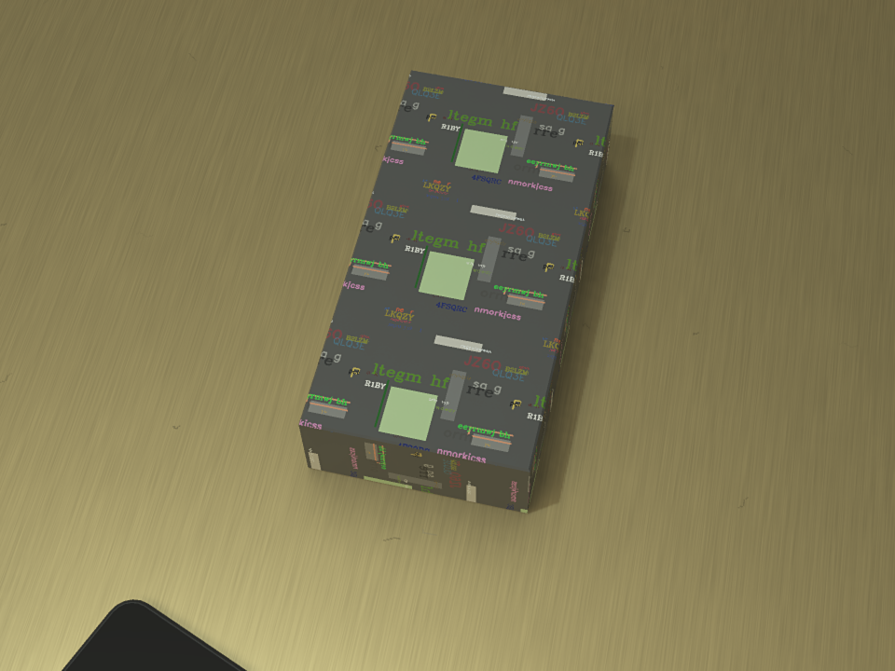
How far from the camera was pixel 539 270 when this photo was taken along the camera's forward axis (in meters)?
0.61

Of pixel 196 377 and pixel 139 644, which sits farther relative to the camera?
pixel 196 377

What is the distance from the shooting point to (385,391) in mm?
581

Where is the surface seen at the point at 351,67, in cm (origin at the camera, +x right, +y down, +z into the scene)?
(-4.4, -12.4, 71.1)

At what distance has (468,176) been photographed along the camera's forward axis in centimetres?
63.1

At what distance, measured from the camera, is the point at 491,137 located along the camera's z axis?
0.64 m

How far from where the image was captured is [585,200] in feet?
2.05

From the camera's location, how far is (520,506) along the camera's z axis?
1.943 feet

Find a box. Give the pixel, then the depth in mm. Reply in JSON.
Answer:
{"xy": [461, 293], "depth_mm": 603}

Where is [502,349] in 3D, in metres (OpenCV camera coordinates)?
(0.021, 0.005, 0.590)

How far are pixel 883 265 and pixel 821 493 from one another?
0.11 meters

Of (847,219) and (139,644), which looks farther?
(847,219)

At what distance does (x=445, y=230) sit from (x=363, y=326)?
0.179ft

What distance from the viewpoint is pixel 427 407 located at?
0.58 meters

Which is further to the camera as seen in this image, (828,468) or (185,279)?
(185,279)

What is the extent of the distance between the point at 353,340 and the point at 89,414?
11.7cm

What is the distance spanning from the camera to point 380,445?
57.5 centimetres

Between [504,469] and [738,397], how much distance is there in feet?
0.37
